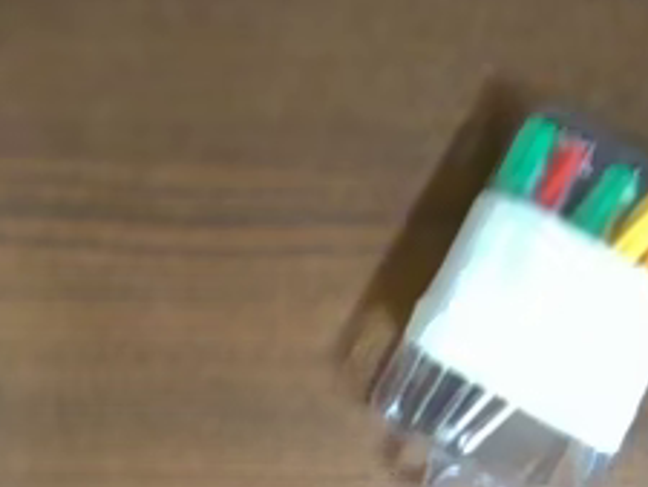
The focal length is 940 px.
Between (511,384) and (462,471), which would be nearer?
(511,384)

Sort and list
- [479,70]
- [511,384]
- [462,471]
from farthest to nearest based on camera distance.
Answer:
[479,70] > [462,471] > [511,384]

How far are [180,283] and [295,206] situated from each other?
0.045 m

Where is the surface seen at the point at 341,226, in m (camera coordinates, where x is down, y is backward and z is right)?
(-0.005, -0.310, 0.005)

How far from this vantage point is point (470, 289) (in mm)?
284

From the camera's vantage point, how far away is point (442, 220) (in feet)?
1.029

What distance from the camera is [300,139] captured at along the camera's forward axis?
312mm

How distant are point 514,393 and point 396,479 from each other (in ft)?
0.162

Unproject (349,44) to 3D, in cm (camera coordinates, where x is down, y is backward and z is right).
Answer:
(-6.5, -31.9, 0.7)

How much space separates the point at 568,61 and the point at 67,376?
19.4 cm

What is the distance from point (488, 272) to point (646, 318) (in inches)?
1.94

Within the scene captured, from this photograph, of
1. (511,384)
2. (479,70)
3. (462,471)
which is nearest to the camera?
(511,384)

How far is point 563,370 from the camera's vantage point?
281 mm

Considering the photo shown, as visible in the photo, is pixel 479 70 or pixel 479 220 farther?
pixel 479 70

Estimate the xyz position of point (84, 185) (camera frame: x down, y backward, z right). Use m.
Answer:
(-0.019, -0.302, -0.079)

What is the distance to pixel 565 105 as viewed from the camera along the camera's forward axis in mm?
324

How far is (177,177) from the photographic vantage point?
1.004 feet

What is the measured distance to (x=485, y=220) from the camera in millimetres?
291

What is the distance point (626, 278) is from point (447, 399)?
0.063 m

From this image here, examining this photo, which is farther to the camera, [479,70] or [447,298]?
[479,70]

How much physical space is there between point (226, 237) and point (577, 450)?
12.7cm

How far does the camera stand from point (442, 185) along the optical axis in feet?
1.035

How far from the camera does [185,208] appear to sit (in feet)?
1.000
